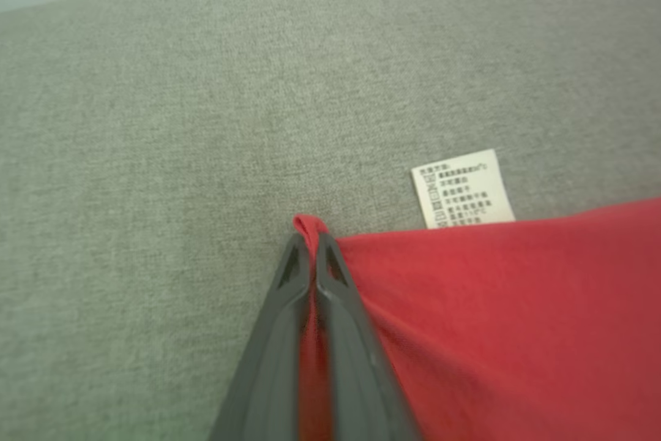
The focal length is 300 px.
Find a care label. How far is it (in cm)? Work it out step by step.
Pixel: (463, 188)
Opposite edges: (419, 204), (503, 184)
Size in pixels = √((503 - 419)² + (204 - 184)²) = 86 px
True size ≈ 3.0 cm
Depth = focal length · true size / size in pixels = 300 · 3.0 / 86 = 10.5 cm
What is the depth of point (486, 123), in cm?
10.6
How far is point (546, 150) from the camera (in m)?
0.102
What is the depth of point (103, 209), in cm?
9.1
